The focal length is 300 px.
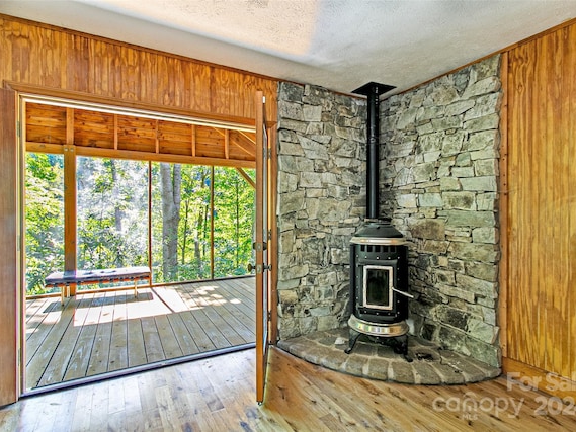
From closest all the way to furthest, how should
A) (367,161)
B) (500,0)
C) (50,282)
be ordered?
1. (500,0)
2. (367,161)
3. (50,282)

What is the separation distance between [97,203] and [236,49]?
17.1ft

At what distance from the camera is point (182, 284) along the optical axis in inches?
235

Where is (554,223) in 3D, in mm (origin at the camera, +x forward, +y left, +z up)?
(2177, -1923, -51)

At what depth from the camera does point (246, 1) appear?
1.88 meters

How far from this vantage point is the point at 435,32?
86.0 inches

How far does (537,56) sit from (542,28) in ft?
0.60

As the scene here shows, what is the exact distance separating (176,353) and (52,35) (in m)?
2.79

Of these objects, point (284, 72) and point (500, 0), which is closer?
point (500, 0)

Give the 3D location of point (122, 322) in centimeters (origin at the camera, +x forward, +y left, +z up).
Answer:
(382, 210, -135)

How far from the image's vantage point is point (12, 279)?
2.08 metres

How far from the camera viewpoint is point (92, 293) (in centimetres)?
531

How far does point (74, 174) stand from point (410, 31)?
17.4 ft

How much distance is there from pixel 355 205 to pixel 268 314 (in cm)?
152

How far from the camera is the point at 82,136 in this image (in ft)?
17.1

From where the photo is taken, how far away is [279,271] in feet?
9.96

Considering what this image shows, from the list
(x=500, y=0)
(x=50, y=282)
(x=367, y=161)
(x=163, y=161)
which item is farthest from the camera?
(x=163, y=161)

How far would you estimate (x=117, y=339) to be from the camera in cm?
324

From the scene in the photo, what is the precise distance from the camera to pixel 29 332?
3440 millimetres

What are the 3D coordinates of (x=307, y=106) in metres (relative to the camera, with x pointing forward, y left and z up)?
(3.14, -0.20, 1.14)

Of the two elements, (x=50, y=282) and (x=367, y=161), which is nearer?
(x=367, y=161)

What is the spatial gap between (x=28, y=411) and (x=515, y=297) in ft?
11.9

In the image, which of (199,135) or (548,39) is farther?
(199,135)
